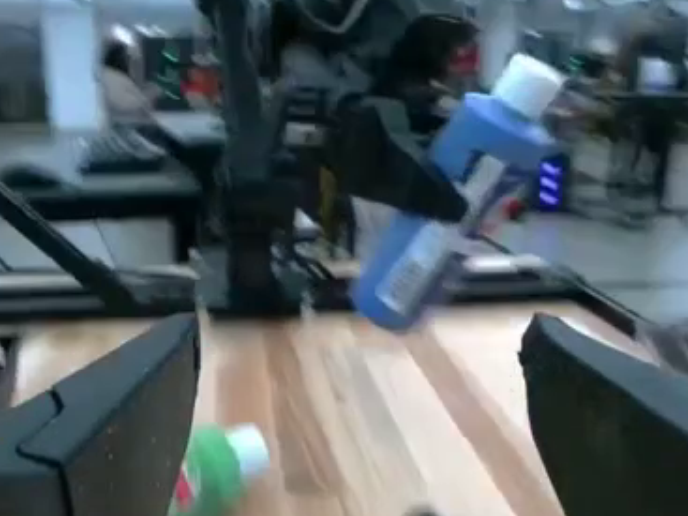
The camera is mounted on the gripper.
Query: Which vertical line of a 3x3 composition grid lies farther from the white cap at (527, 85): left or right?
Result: left
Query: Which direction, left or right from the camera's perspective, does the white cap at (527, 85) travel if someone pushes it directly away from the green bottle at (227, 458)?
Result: right
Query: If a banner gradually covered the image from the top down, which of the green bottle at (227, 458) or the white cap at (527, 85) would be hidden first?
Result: the white cap
